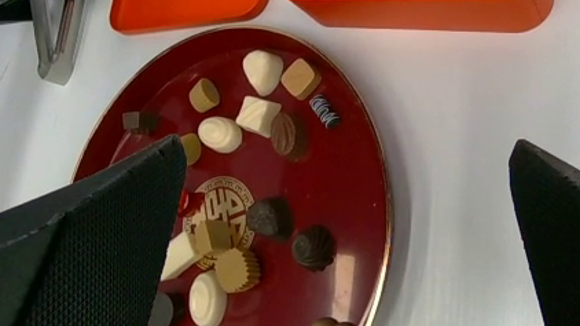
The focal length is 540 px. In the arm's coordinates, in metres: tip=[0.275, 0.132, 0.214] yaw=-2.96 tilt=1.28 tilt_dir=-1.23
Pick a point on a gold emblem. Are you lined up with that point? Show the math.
Gold emblem: at (226, 200)
Going straight down, the gripper lands at: (508, 229)
Error right in the picture ≈ -0.207 m
Error up in the picture ≈ 0.030 m
Picture right, in the arm's axes = (cos(yaw), sin(yaw)) = (cos(-2.96), sin(-2.96)) = (-0.984, -0.181)
Picture up, in the arm's axes = (-sin(yaw), cos(yaw)) = (0.181, -0.984)
Move = error right × picture right + error up × picture up = -0.207 × (-0.984, -0.181) + 0.030 × (0.181, -0.984) = (0.209, 0.008) m
Goal = tip + move = (0.275, 0.132) + (0.209, 0.008) = (0.484, 0.140) m
Length of the move = √(0.209² + 0.008²) = 0.209 m
Lined up (within 0.02 m)? 0.209 ≥ 0.02, so no
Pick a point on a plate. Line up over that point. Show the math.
Plate: at (336, 189)
Going straight down, the gripper lands at: (508, 229)
Error right in the picture ≈ -0.112 m
Error up in the picture ≈ 0.032 m
Picture right, in the arm's axes = (cos(yaw), sin(yaw)) = (cos(-2.96), sin(-2.96)) = (-0.984, -0.181)
Picture up, in the arm's axes = (-sin(yaw), cos(yaw)) = (0.181, -0.984)
Move = error right × picture right + error up × picture up = -0.112 × (-0.984, -0.181) + 0.032 × (0.181, -0.984) = (0.116, -0.011) m
Goal = tip + move = (0.275, 0.132) + (0.116, -0.011) = (0.391, 0.121) m
Length of the move = √(0.116² + (-0.011)²) = 0.117 m
Lined up before moving (within 0.02 m)? 0.117 ≥ 0.02, so no
